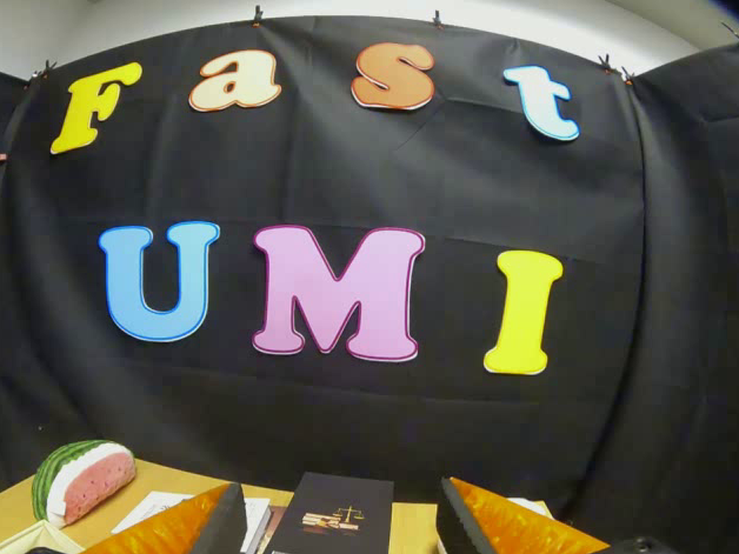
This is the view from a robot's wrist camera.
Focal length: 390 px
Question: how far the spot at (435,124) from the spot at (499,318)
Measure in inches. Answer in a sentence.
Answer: It's about 20.3 inches.

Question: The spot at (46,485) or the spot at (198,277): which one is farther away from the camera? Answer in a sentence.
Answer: The spot at (198,277) is deeper.

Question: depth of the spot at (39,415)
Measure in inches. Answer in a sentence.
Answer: I'd say 29.2 inches.

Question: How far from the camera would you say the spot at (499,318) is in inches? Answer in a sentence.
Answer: I'd estimate 31.9 inches.

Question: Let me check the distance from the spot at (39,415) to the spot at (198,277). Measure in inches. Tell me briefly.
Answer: Approximately 28.4 inches.

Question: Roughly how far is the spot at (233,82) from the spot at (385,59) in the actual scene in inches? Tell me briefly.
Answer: Around 14.5 inches.

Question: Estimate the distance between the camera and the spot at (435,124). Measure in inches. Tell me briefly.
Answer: Roughly 31.9 inches.

